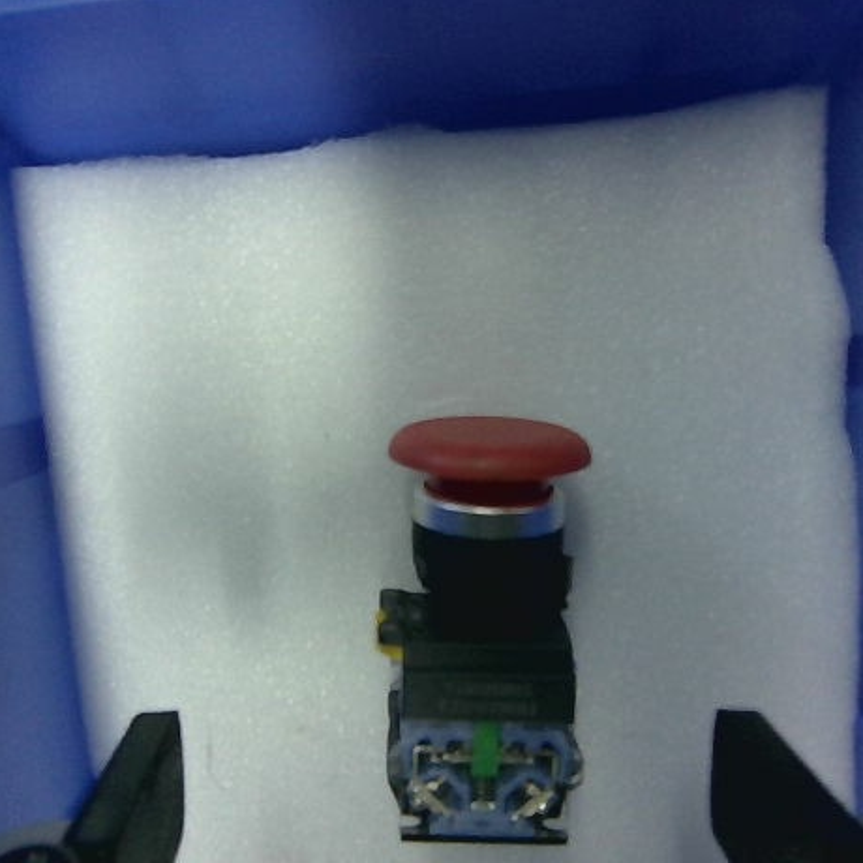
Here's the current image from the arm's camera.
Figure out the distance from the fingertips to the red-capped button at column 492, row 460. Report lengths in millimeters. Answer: 50
